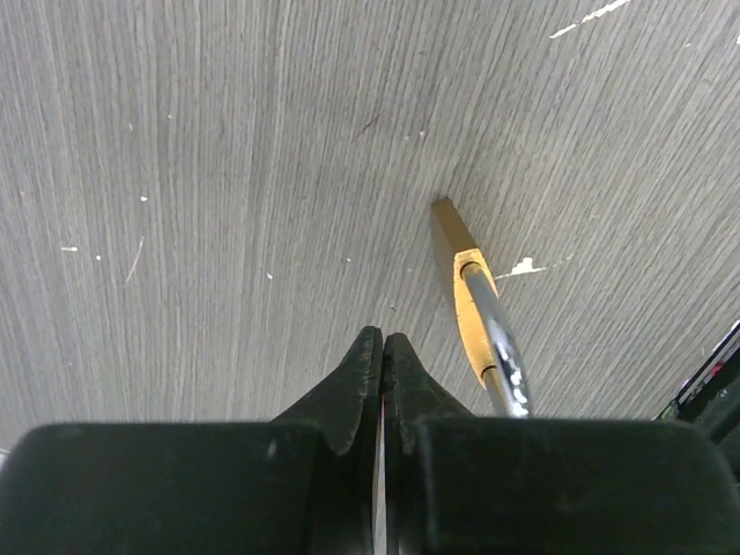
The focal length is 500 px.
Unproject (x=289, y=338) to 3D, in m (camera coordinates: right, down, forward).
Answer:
(-0.045, 0.034, 0.283)

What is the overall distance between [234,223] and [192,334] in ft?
0.288

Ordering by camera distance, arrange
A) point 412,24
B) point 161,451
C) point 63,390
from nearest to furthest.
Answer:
point 161,451 → point 412,24 → point 63,390

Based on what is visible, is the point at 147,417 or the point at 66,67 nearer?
the point at 66,67

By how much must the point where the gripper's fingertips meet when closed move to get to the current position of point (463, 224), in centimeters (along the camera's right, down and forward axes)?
(3.6, -4.1, 5.8)

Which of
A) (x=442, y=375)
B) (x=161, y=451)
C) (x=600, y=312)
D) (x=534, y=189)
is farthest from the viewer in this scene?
(x=442, y=375)

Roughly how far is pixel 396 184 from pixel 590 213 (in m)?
0.083

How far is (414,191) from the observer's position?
218 millimetres

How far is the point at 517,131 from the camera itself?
0.195 metres

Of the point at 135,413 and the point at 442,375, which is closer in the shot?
the point at 442,375

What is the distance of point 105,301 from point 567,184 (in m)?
0.262

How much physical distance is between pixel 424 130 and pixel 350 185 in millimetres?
42

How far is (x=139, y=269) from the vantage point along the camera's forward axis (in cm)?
28.0

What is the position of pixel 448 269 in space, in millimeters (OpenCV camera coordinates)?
(32, -3, 204)

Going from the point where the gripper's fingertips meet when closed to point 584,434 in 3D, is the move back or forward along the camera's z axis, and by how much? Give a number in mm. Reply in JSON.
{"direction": "back", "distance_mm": 116}

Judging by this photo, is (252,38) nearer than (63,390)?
Yes

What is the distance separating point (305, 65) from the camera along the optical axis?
0.654 feet

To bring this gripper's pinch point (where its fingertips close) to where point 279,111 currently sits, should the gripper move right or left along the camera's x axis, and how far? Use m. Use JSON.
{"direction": "left", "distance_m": 0.041}

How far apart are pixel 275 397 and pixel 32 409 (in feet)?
0.694

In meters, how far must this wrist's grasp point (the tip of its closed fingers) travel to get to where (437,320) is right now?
0.109

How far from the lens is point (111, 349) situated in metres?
0.325

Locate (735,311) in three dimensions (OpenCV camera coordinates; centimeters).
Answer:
(16.3, 1.5, 21.4)

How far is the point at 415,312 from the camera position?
0.254 meters

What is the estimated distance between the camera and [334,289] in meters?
0.258

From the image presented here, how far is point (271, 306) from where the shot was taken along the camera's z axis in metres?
0.274

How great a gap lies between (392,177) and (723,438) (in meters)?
0.214

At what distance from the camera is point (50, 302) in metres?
0.313
